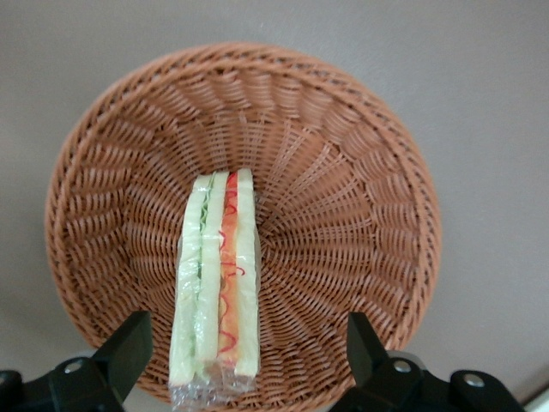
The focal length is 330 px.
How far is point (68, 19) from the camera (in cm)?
26.5
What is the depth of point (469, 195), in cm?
28.0
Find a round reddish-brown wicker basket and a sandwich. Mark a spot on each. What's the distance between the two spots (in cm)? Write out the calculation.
Round reddish-brown wicker basket: at (343, 215), depth ~ 27.9 cm
Sandwich: at (219, 284), depth ~ 20.1 cm
Offset across the image ~ 9.9 cm
Depth offset = 27.9 - 20.1 = 7.8 cm
Straight-line distance = sqrt(offset across the image**2 + depth offset**2) = sqrt(9.9**2 + 7.8**2) = 12.6 cm
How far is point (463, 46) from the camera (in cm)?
25.4
